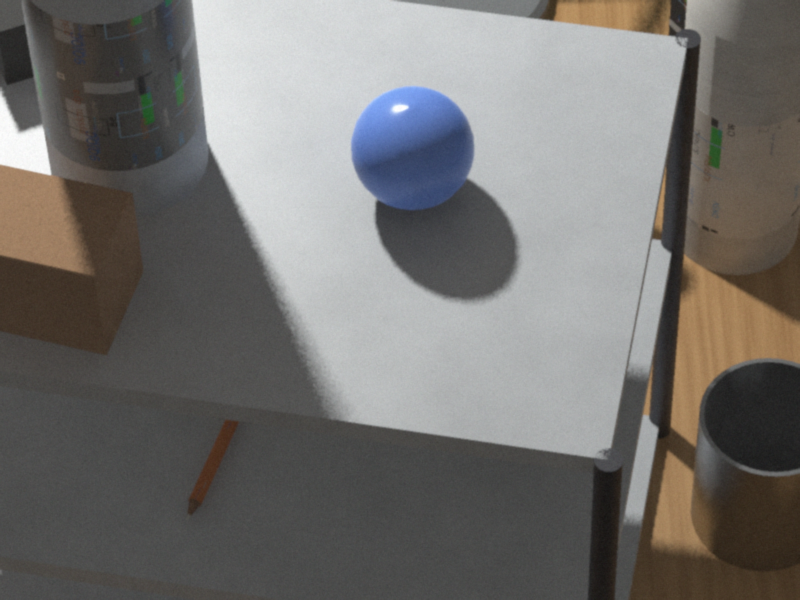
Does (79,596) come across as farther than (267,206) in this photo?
Yes

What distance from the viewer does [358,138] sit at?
168.3 centimetres

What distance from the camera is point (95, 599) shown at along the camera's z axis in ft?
6.568

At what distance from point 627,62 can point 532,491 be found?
10.00 inches

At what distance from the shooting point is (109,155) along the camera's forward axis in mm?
1675

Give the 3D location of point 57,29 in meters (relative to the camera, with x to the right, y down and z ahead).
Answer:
(-0.174, -0.138, 1.605)

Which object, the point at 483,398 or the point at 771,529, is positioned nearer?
the point at 483,398

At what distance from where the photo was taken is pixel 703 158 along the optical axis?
6.851 feet

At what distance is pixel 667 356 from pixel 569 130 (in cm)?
30.6

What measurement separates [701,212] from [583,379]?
1.671ft

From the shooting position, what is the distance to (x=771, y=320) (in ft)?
7.033

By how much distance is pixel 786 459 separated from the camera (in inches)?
81.32

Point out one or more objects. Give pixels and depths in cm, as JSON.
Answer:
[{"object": "pen", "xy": [211, 466], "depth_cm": 182.9}]

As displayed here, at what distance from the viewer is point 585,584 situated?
5.850 ft

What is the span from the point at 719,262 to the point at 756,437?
0.158 m

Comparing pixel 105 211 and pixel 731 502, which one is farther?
pixel 731 502

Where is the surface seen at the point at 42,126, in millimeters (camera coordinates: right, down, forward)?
(-199, -97, 1759)

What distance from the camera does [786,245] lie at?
7.109 feet
